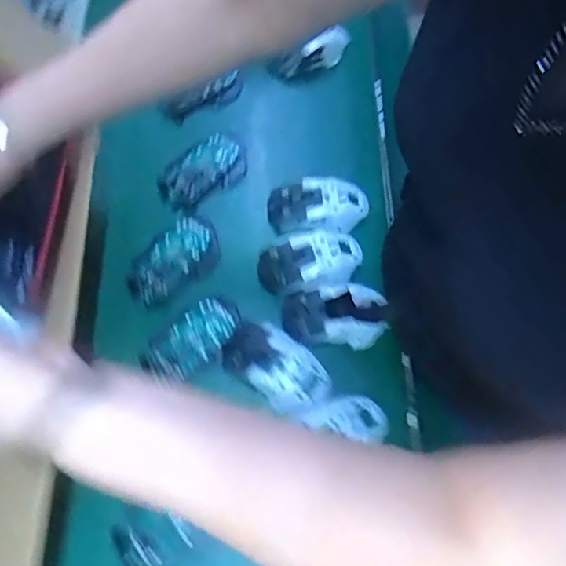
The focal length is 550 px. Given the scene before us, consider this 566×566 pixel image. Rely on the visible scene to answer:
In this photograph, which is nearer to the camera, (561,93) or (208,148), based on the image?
(561,93)

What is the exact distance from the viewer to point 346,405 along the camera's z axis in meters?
0.545

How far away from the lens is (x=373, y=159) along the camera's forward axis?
0.747 meters

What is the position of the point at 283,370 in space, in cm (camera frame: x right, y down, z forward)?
(0.1, 8.7, 54.9)

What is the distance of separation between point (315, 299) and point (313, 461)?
311mm

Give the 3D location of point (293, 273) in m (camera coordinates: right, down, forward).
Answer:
(0.012, -0.011, 0.601)

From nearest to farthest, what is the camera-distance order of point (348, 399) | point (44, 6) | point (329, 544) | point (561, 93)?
point (561, 93), point (329, 544), point (348, 399), point (44, 6)

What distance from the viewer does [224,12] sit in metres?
0.382

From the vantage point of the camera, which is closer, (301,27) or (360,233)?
(301,27)

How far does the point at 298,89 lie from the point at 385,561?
61.1 cm

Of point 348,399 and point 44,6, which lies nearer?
point 348,399

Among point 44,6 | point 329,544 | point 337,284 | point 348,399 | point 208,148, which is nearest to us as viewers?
point 329,544

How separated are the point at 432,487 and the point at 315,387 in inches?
11.47

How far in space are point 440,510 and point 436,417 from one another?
302 mm

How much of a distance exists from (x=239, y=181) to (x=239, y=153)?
0.035 m

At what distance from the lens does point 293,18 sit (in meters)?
0.382

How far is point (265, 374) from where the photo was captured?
0.545m

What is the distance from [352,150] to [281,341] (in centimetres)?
32.0

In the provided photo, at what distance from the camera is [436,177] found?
33.6 cm

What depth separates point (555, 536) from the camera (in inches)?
8.88

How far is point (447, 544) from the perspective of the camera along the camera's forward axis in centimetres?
25.2

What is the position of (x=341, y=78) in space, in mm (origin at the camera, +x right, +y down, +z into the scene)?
(80, -277, 736)

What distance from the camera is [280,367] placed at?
55.0 cm
